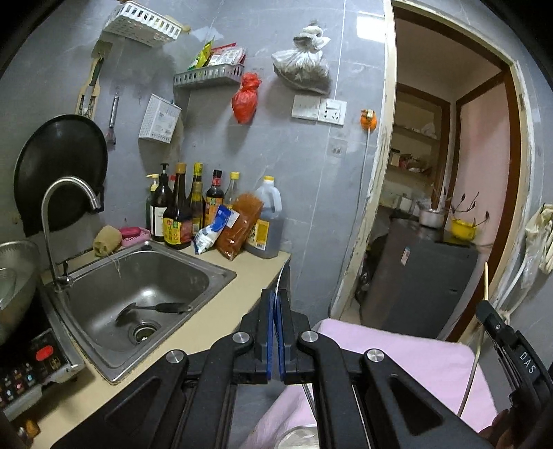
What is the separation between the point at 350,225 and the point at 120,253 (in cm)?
74.0

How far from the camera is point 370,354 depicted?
2.47 inches

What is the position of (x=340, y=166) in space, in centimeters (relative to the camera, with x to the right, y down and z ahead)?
(21.4, -23.4, 62.0)

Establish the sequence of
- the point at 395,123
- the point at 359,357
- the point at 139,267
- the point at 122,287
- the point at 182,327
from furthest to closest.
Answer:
1. the point at 395,123
2. the point at 139,267
3. the point at 122,287
4. the point at 182,327
5. the point at 359,357

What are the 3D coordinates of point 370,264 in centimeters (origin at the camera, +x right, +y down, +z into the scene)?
(80.4, 20.0, 162.7)

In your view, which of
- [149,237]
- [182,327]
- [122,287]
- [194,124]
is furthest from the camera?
[194,124]

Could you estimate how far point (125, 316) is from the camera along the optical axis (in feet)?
1.57

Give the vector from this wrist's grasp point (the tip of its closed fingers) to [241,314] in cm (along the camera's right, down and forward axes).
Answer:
(-6.6, 11.8, 28.9)

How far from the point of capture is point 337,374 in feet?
0.18

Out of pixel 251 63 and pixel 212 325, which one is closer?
pixel 212 325

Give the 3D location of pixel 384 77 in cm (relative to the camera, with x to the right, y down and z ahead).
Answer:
(37.1, -54.5, 47.6)

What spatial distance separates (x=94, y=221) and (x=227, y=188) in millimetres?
492

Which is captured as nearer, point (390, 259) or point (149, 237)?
point (149, 237)

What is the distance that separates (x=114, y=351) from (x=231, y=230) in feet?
1.62

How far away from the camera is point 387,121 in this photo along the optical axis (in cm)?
53.3

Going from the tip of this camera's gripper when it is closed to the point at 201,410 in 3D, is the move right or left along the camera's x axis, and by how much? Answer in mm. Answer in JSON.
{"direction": "left", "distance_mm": 18}

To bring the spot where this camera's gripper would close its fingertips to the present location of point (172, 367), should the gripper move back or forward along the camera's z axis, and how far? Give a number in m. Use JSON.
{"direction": "back", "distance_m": 0.074}

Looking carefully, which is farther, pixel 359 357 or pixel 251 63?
pixel 251 63

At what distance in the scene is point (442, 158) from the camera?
53.26 inches

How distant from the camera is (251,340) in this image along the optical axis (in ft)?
0.25

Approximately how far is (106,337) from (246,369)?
59.7 cm

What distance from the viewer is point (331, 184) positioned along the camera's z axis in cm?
64.7

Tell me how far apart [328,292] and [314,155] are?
0.49 metres

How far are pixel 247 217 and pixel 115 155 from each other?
48.9 centimetres

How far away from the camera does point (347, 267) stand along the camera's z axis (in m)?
0.71

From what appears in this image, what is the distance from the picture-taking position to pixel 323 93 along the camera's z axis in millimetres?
552

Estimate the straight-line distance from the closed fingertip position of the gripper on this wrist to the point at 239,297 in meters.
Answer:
0.36
